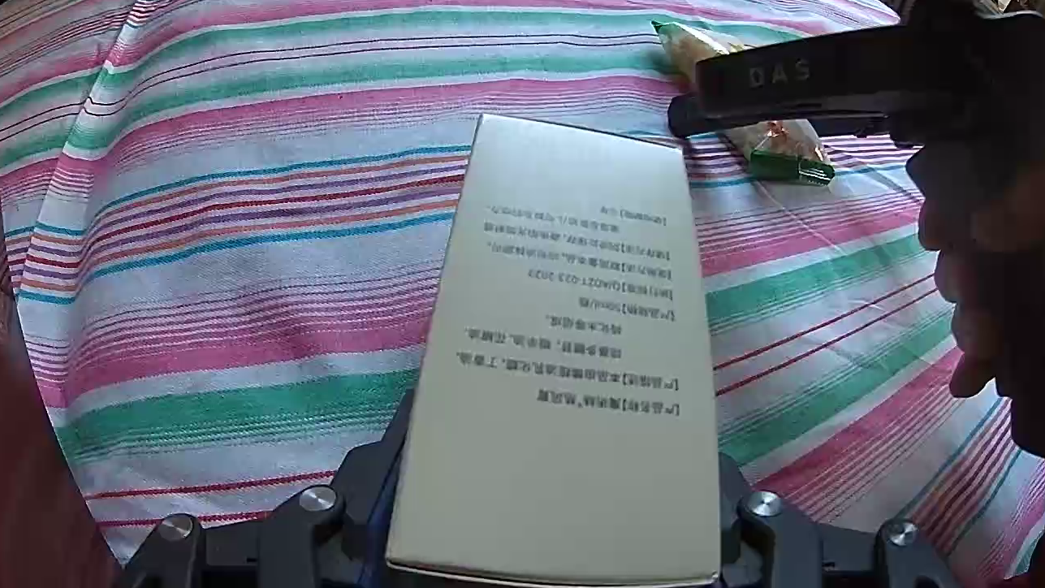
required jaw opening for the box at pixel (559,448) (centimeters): 5.3
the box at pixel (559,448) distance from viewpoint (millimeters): 79
